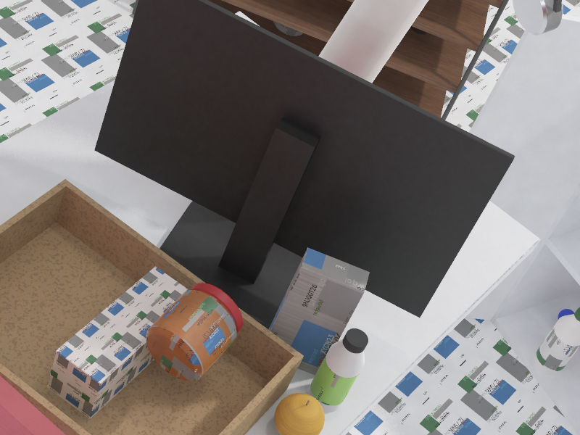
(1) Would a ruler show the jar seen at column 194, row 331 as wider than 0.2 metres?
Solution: nope
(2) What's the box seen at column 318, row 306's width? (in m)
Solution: Around 0.09 metres across.
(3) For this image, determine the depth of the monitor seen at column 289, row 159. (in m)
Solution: Approximately 1.77 metres.
